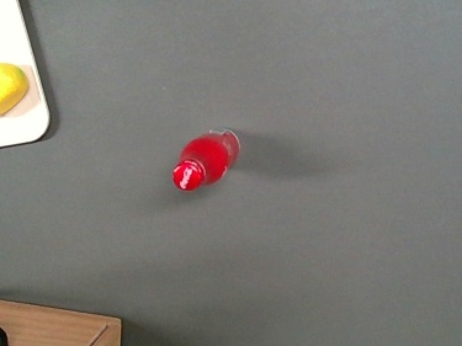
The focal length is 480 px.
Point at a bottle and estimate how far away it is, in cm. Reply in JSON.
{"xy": [211, 153], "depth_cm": 49.8}
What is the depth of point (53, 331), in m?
0.604
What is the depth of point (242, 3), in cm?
57.1
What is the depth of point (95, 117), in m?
0.608
